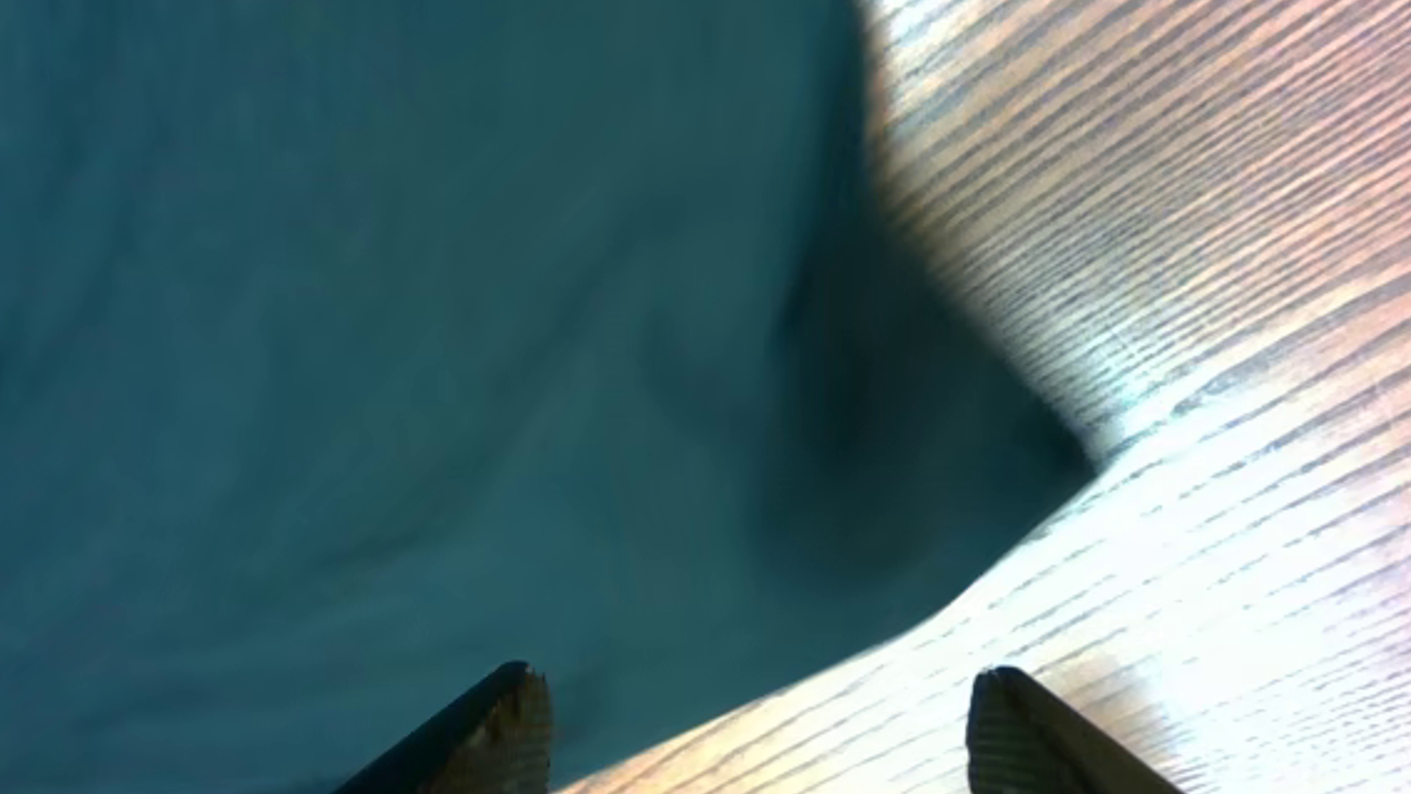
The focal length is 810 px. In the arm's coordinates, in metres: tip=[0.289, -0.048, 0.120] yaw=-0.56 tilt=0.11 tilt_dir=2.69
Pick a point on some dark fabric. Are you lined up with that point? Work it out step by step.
Dark fabric: pixel (479, 377)
Where the gripper would land: (814, 338)
Gap right in the picture ≈ -0.094 m
Gap up in the picture ≈ -0.016 m
Picture right, in the arm's axes = (cos(yaw), sin(yaw)) = (cos(-0.56), sin(-0.56)) = (0.847, -0.531)
Picture up, in the arm's axes = (-sin(yaw), cos(yaw)) = (0.531, 0.847)
Move = gap right × picture right + gap up × picture up = -0.094 × (0.847, -0.531) + (-0.016) × (0.531, 0.847) = (-0.088, 0.036) m
New position = tip + move = (0.289, -0.048) + (-0.088, 0.036) = (0.201, -0.012) m
Length of the move = √((-0.088)² + 0.036²) = 0.095 m
Lined up (within 0.02 m)? 0.095 ≥ 0.02, so no
